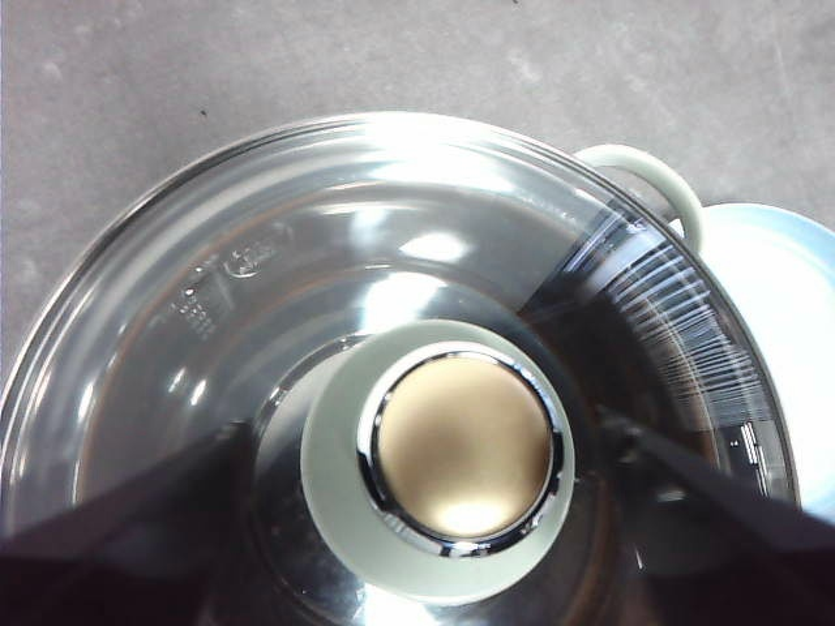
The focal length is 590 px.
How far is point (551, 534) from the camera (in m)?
0.14
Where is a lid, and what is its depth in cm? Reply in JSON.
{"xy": [265, 286], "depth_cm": 22.2}
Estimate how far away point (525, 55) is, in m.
0.41
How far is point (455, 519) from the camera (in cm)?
12.7
